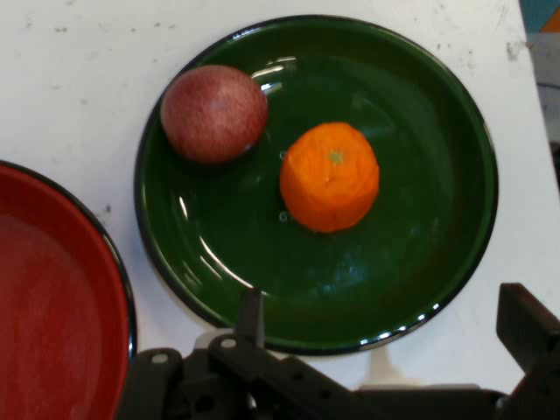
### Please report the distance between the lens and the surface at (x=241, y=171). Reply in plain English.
36.7 centimeters, roughly.

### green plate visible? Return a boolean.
True

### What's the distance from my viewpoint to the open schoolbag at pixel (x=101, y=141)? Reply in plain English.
The camera can't see the open schoolbag from here.

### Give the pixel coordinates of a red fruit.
(x=213, y=113)

